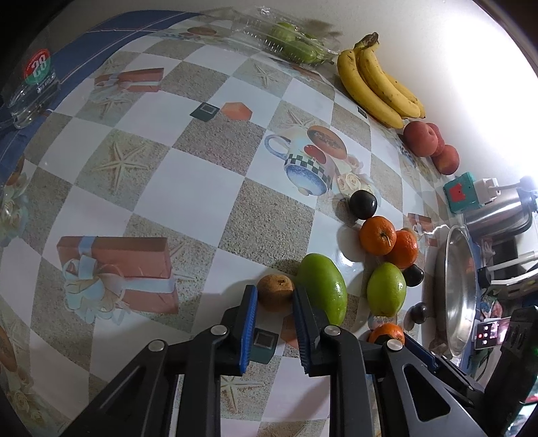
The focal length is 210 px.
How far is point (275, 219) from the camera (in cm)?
16.0
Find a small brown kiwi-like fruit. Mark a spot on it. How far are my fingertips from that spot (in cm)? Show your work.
Where the fingertips would meet: pixel (272, 290), depth ≈ 13.1 cm
Small brown kiwi-like fruit: pixel (275, 288), depth ≈ 12.3 cm
Forward = object depth − fingertip depth = 12.3 − 13.1 = -0.8 cm
Right of the fingertips ≈ 0.2 cm
Down from the fingertips ≈ -0.3 cm
Distance = √(forward² + right² + down²) = √((-0.8)² + 0.2² + (-0.3)²) = 0.9 cm
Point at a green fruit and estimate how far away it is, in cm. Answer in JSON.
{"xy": [318, 273], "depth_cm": 13.0}
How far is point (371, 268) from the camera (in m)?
0.189
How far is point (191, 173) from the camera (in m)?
0.142
